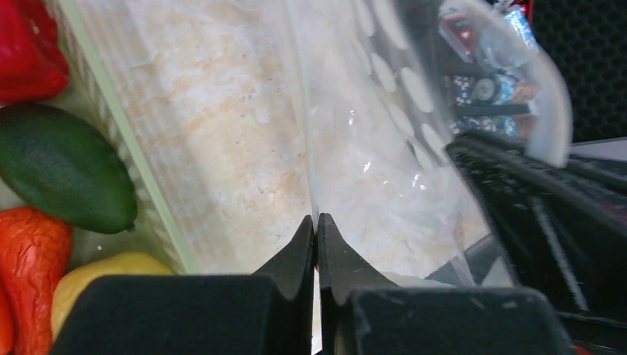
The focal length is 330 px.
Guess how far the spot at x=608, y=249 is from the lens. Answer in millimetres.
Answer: 107
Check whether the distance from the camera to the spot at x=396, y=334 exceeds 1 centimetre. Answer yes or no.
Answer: Yes
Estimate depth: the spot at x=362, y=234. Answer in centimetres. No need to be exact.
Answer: 37
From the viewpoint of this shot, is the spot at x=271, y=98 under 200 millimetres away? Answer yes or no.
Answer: No
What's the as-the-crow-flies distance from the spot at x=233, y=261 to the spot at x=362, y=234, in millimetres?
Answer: 147
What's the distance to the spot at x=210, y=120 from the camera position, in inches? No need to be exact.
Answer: 12
